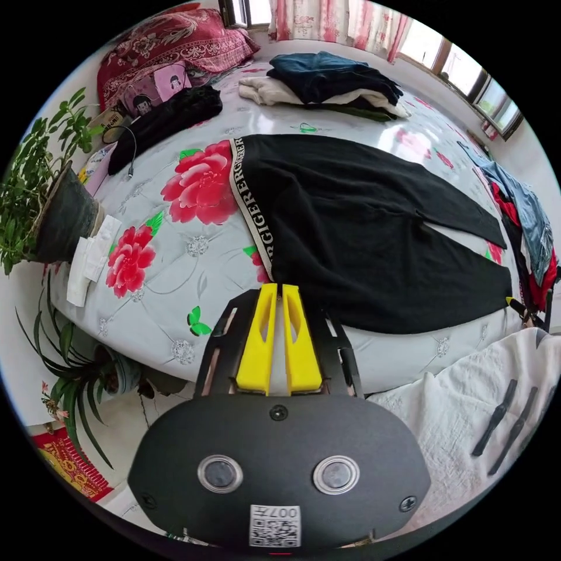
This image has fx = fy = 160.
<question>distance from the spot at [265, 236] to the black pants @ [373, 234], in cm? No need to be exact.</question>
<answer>16 cm</answer>
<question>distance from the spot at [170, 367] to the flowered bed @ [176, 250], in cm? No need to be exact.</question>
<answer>17 cm</answer>
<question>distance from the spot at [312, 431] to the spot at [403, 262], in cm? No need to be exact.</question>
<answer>25 cm</answer>
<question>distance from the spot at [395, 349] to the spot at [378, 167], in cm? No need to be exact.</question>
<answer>33 cm</answer>
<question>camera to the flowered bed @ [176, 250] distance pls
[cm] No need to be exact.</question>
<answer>21 cm</answer>
